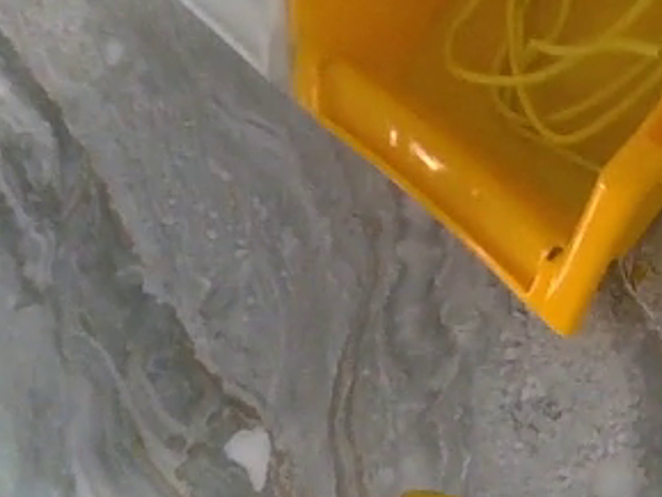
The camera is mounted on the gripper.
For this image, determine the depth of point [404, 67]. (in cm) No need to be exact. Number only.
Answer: 29
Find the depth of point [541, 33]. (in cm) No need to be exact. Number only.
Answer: 28
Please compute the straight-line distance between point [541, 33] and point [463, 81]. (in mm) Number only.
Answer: 29
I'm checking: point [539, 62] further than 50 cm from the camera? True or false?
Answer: False.
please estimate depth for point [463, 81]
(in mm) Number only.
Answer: 281
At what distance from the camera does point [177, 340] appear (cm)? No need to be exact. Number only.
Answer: 35
